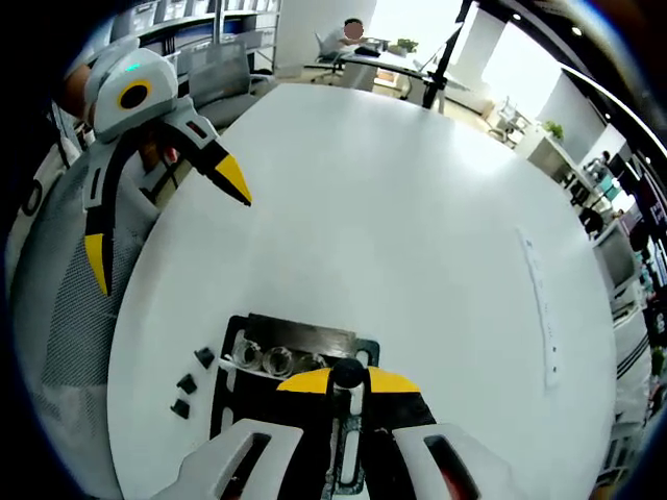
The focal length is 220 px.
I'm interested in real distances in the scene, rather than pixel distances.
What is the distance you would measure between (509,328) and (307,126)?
1.525 ft

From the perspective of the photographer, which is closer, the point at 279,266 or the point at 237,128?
the point at 279,266

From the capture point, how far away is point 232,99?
1.134m

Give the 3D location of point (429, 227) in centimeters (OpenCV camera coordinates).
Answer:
(11.4, -4.8, 27.4)

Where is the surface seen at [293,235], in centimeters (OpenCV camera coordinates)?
(-5.5, -3.0, 23.7)

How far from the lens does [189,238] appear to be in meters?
0.215

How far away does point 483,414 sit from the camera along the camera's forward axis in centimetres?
16.7

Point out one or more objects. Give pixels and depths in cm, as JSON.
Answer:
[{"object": "dark rubber stopper", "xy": [349, 371], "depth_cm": 11.6}]

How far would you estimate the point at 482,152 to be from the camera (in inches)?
17.72

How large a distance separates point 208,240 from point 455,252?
11.95 inches

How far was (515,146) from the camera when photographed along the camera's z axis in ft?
8.491

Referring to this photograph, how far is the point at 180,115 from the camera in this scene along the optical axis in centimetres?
12.2

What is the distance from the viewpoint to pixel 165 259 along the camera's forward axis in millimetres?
197

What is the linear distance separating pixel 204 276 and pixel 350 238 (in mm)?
165

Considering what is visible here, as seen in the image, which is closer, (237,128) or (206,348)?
(206,348)

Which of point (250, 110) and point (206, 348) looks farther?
point (250, 110)

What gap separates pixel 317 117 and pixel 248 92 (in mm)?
1482

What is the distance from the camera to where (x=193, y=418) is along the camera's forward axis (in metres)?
0.131
